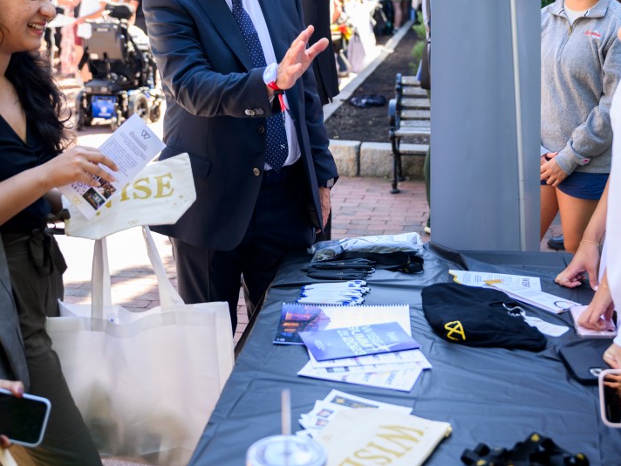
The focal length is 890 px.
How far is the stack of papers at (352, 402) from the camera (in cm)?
219.7
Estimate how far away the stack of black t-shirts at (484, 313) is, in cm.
271.5
